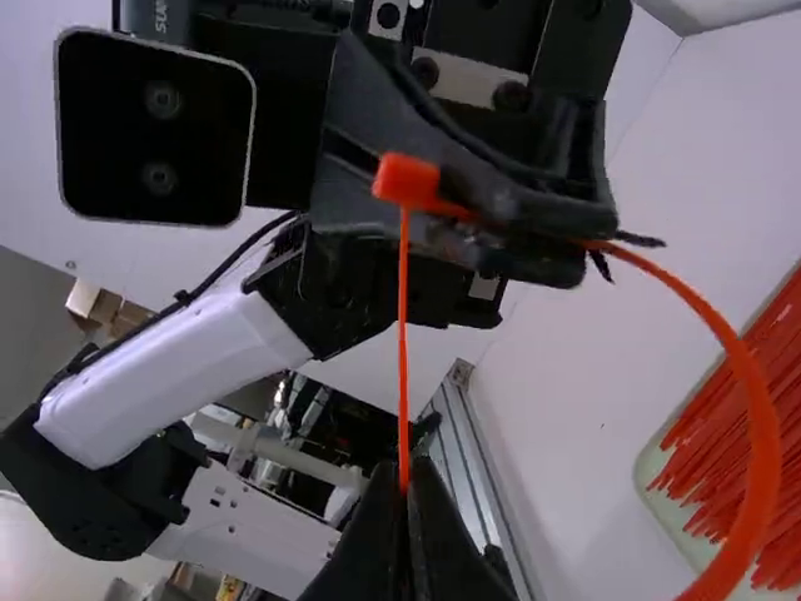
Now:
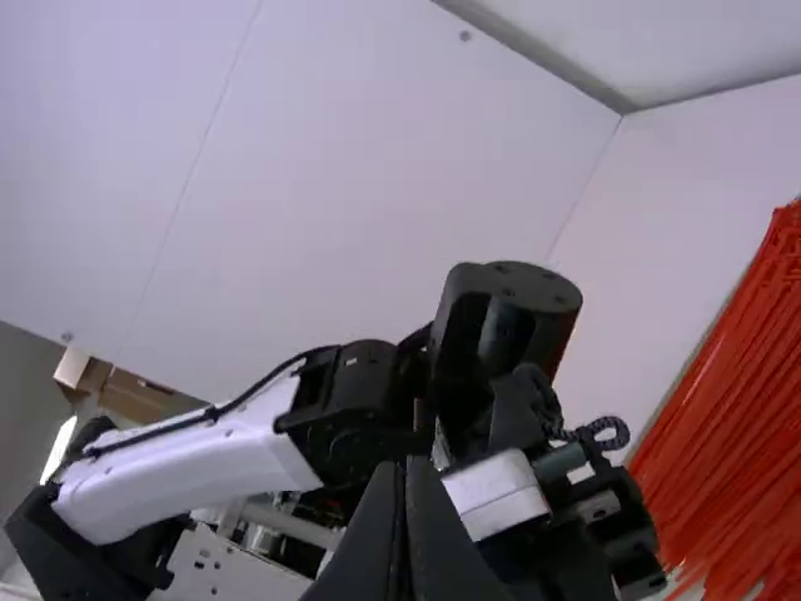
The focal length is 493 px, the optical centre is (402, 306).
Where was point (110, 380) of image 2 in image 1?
[121, 311]
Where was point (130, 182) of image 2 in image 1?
hidden
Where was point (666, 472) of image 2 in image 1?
[718, 437]
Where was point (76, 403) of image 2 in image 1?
[89, 332]
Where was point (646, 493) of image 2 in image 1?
[692, 458]
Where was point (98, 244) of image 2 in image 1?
hidden
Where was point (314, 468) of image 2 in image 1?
moved
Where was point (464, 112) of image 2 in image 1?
hidden
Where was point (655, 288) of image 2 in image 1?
[713, 235]
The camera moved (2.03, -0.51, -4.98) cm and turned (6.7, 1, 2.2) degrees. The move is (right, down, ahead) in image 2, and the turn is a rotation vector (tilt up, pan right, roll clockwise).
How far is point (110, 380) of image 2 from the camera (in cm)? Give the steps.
Same point in image 1: (121, 311)
Lens distortion: small
Corrected for the turn = (121, 311) rotated by (-6.7, -1, -2.2) degrees = (108, 381)
Parallax in x = 108 - 110 = -2 px, too small to triangulate
Depth ~ 261.5 cm
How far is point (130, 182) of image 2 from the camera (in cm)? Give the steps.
Same point in image 1: hidden, so can't triangulate
Depth ~ 77.1 cm
